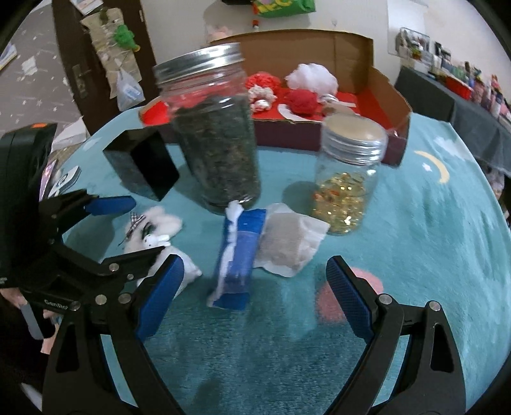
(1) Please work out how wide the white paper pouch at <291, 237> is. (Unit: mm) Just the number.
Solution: 40
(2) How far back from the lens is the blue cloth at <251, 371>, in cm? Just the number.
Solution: 8.4
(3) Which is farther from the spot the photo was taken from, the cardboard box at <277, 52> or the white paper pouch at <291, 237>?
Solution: cardboard box
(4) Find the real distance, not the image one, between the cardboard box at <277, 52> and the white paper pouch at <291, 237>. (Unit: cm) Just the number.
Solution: 39.6
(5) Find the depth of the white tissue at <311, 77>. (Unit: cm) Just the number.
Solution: 26.8
